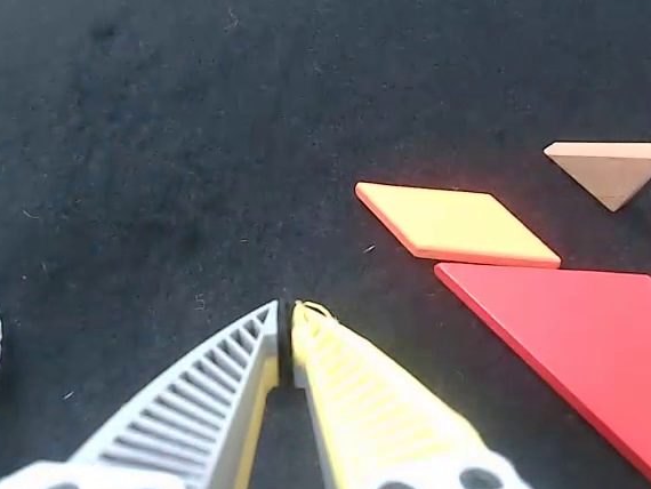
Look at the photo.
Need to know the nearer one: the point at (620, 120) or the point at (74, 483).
The point at (74, 483).

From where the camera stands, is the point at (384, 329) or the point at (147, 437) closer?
The point at (147, 437).

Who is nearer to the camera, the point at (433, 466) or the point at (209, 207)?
The point at (433, 466).

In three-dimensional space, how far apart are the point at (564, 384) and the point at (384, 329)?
2.2 inches.

